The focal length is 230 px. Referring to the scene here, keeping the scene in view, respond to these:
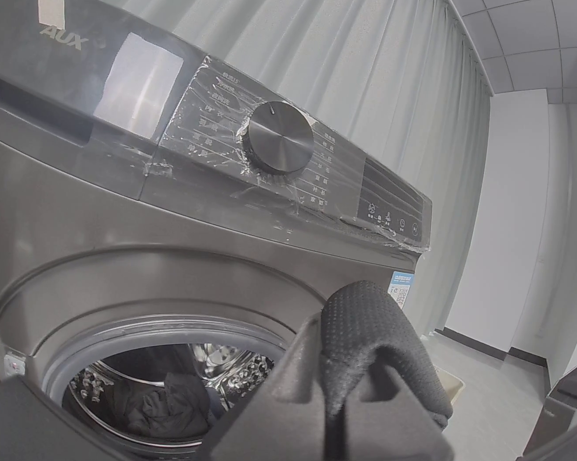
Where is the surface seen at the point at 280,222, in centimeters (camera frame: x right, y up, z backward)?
(-0.7, 0.7, -20.1)

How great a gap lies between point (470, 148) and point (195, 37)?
7.526ft

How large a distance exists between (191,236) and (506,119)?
3.244 m

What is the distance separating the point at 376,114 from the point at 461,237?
161.8 cm

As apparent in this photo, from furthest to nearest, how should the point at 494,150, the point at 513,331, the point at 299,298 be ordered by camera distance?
1. the point at 494,150
2. the point at 513,331
3. the point at 299,298

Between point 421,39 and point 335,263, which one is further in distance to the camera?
point 421,39

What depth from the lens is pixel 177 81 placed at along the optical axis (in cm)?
13.8

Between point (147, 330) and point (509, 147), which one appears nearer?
point (147, 330)

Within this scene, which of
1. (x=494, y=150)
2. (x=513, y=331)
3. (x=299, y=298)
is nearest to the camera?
(x=299, y=298)

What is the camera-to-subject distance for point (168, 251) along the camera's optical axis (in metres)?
0.172

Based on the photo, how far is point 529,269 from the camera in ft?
4.686

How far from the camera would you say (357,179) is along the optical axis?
0.768 feet

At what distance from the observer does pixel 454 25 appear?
4.030 feet

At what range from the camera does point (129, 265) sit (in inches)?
6.49

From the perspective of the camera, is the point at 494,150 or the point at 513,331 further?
the point at 494,150

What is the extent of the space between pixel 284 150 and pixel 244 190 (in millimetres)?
44

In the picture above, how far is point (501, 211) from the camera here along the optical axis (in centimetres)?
171.0

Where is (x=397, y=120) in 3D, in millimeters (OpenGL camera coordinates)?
(568, 575, -1020)

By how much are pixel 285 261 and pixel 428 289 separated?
6.177 ft

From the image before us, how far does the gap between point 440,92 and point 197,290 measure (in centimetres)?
183.6

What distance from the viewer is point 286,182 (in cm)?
18.8

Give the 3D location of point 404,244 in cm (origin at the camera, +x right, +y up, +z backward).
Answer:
(15.7, -2.2, -28.8)

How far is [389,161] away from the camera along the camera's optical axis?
3.412ft
